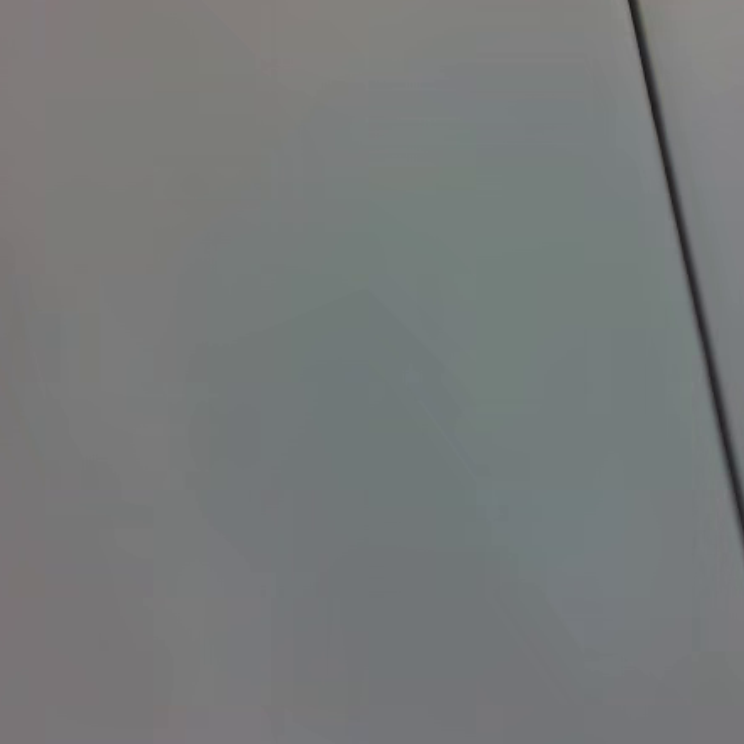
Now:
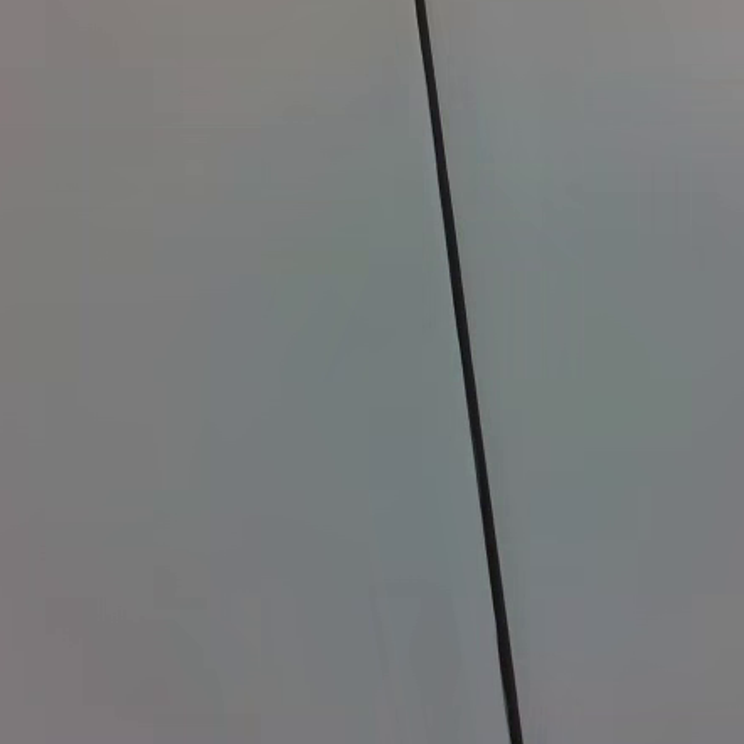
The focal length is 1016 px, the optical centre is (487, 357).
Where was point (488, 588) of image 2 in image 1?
[701, 338]
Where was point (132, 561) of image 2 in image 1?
[396, 321]
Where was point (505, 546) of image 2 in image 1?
[713, 303]
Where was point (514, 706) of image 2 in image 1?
[731, 434]
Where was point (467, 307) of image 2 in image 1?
[661, 99]
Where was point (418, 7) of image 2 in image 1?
out of view
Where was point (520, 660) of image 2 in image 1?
[734, 397]
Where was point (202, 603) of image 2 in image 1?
[458, 354]
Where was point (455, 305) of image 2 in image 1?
[650, 98]
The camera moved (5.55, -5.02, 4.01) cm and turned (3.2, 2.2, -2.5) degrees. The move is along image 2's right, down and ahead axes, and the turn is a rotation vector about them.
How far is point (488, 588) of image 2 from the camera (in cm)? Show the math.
Match in image 1: (701, 338)
Lens distortion: small
Without the rotation = (701, 338) rotated by (-3.2, -2.2, 2.5) degrees = (660, 403)
Shift in y = 403 − 588 = -185 px
Pixels from centre = 403 − 357 = 46 px
Depth = (focal length × move down − pixels from centre × move ahead) / shift = (1016 × (-5.02) − 46 × 4.01) / (-185) = (-5100.32 − 184.46) / (-185) = -5284.78 / (-185) = 28.6 cm
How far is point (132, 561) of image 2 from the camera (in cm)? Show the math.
Match in image 1: (396, 321)
Lens distortion: small
Without the rotation = (396, 321) rotated by (-3.2, -2.2, 2.5) degrees = (357, 373)
Shift in x = 357 − 132 = 225 px
Pixels from centre = 357 − 487 = -130 px
Depth = (focal length × move right − pixels from centre × move ahead) / shift = (1016 × 5.55 − (-130) × 4.01) / 225 = (5638.8 − (-521.3)) / 225 = 6160.1 / 225 = 27.4 cm
